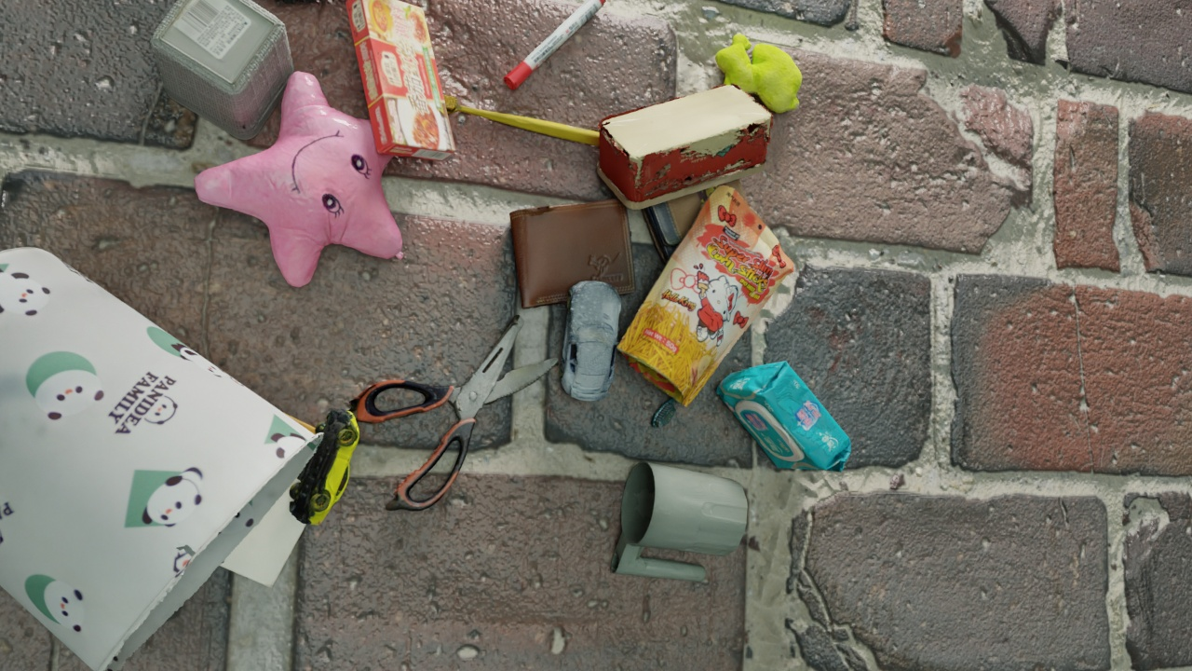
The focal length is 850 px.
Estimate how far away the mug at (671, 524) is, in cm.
86.4
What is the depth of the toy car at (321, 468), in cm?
76.6
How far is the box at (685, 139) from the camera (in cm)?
86.8
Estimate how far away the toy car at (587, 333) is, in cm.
85.5
